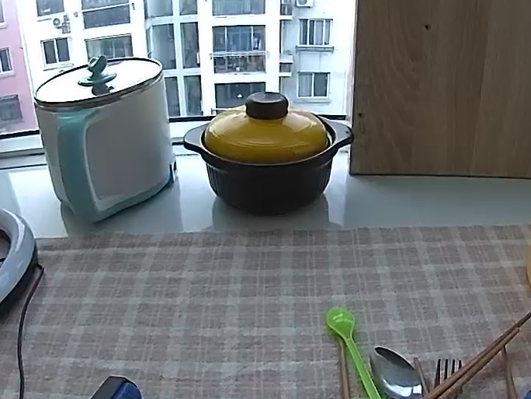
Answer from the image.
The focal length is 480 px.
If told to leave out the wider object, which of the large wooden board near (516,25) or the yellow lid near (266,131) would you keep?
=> the yellow lid
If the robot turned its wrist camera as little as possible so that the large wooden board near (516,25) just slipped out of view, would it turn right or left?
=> left
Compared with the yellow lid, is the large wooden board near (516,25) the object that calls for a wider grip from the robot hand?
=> yes
